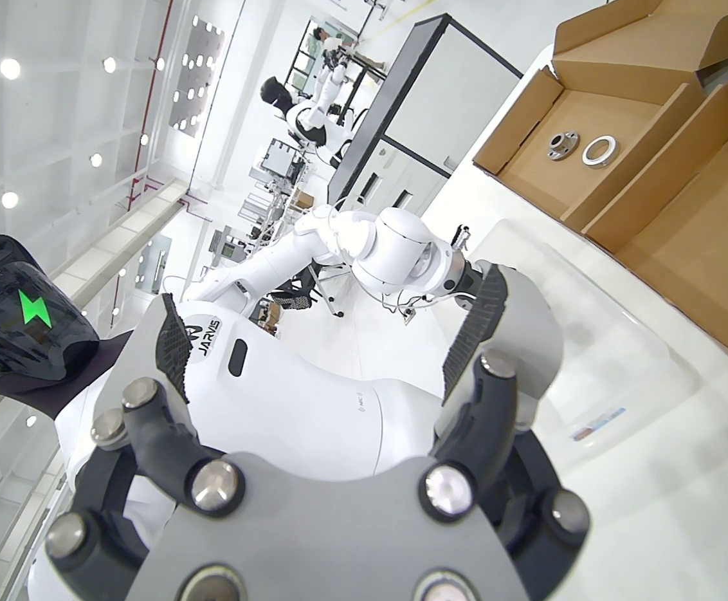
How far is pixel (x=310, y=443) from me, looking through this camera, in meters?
0.447

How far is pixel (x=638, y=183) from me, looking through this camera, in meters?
0.362

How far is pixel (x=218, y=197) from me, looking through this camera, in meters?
5.202

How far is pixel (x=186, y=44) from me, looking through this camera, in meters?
3.876

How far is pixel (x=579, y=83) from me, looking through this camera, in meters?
0.539

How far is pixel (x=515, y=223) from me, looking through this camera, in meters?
0.599

